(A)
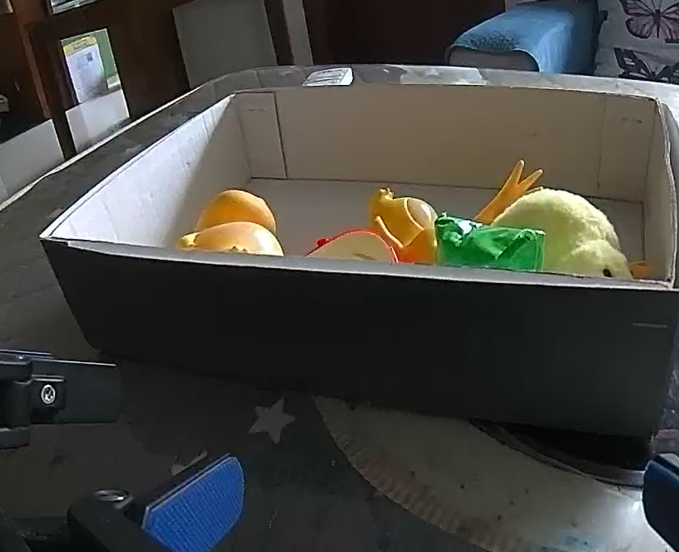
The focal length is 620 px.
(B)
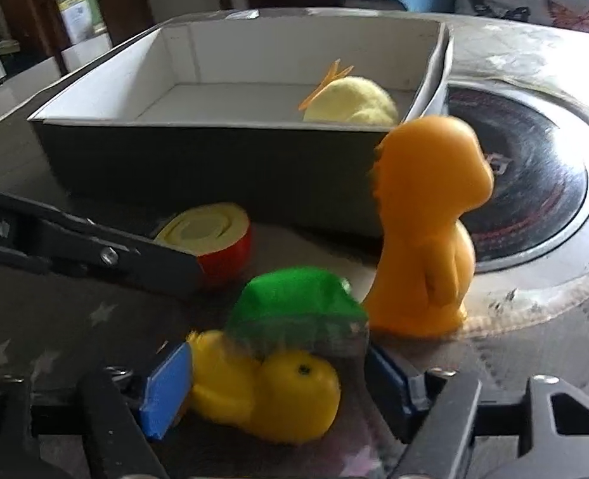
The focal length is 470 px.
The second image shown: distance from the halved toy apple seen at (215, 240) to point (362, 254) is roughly 8.1 centimetres
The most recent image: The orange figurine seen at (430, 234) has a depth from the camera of 17.3 centimetres.
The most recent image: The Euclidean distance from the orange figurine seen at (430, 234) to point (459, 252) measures 1.6 centimetres.
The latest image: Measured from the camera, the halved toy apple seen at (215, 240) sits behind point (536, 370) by 5.2 centimetres.
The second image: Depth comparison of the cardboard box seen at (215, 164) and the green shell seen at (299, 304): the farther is the cardboard box.
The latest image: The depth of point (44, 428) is 7.8 centimetres.
